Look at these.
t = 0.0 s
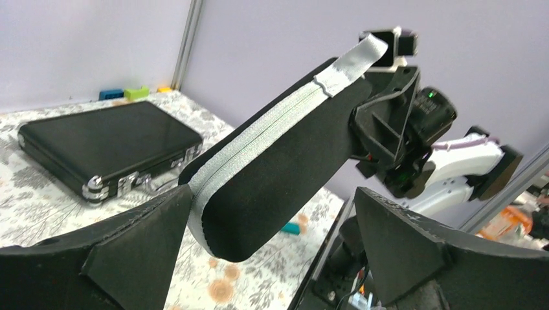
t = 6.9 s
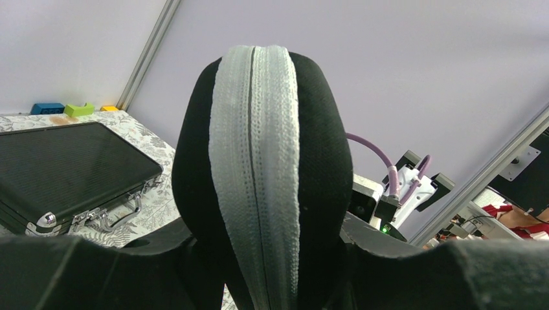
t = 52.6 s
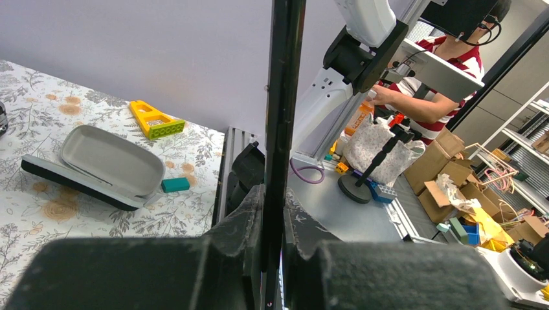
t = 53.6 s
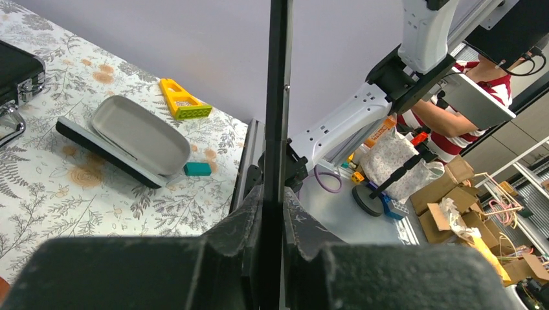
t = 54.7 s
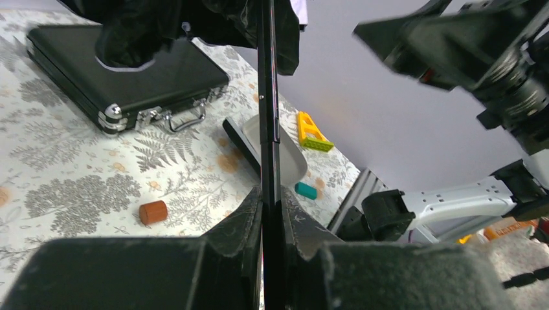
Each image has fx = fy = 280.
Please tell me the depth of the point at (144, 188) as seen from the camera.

About 42.4 cm.

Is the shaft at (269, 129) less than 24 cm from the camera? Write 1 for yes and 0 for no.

1

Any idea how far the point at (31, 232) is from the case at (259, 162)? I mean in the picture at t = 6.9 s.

Looks like 47.7 cm.

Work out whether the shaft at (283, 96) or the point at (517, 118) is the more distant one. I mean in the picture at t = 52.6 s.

That's the point at (517, 118).

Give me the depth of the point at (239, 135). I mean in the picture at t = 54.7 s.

It's roughly 53.0 cm from the lens.

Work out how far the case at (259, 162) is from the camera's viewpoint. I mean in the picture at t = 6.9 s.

Its depth is about 7.5 cm.

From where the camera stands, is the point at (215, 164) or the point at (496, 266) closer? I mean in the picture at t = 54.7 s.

It looks like the point at (215, 164) is nearer.

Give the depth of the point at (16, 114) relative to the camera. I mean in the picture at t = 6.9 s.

It's roughly 63.6 cm from the lens.

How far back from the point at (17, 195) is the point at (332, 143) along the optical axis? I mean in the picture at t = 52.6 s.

44.6 cm behind.

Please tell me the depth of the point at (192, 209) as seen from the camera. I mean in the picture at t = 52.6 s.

I'd estimate 53.3 cm.

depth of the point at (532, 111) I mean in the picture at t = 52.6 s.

Somewhere near 370.1 cm.

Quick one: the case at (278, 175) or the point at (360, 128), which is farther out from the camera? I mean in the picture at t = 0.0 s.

I think the point at (360, 128).

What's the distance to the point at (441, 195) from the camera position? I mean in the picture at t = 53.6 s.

I'd estimate 284.3 cm.

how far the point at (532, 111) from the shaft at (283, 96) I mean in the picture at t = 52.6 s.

Roughly 503.2 cm in a straight line.

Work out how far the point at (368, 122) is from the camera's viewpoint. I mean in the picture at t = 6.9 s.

Roughly 81.2 cm from the viewpoint.

